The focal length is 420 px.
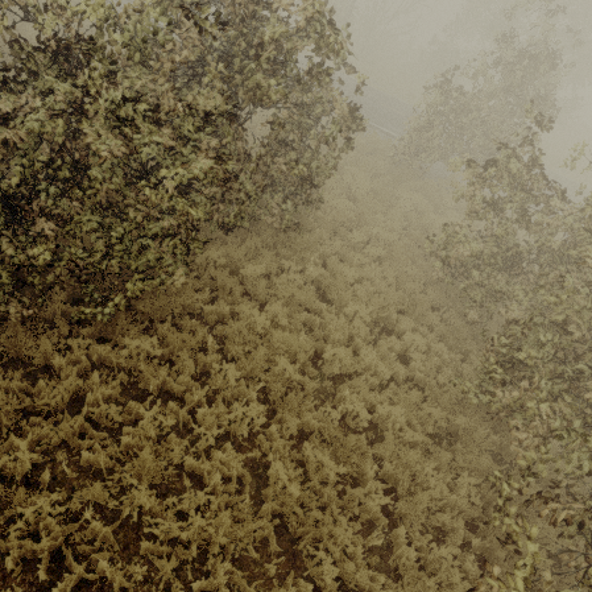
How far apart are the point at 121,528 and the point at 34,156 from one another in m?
4.65

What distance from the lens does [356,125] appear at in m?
8.94

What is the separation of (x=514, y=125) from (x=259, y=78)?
13.5 metres

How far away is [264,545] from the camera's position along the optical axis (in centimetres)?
526

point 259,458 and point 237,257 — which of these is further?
point 237,257

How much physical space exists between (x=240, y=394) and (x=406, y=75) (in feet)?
100

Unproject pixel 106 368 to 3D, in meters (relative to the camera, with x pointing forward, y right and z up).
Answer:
(6.29, -2.92, -1.12)

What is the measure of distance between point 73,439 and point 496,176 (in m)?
9.27

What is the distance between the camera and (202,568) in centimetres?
483

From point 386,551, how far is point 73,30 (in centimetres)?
786

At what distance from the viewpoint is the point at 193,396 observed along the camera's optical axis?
633 centimetres

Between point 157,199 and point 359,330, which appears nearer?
point 157,199

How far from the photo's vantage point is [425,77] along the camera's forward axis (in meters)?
34.2

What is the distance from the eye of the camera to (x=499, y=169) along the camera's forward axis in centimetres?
853

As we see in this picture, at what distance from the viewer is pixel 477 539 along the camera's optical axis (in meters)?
6.05

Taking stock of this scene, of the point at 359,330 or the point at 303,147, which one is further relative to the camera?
the point at 303,147

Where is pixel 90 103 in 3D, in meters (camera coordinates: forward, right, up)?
(5.03, -2.51, 2.34)

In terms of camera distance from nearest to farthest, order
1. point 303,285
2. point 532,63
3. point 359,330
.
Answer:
point 359,330 < point 303,285 < point 532,63

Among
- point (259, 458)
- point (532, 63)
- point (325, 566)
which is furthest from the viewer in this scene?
point (532, 63)

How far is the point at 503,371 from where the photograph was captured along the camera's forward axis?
6.65 metres

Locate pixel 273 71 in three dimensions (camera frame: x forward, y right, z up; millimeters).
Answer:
(6916, -382, 3638)

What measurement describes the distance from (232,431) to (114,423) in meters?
1.68

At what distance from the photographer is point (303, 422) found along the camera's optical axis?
661 cm
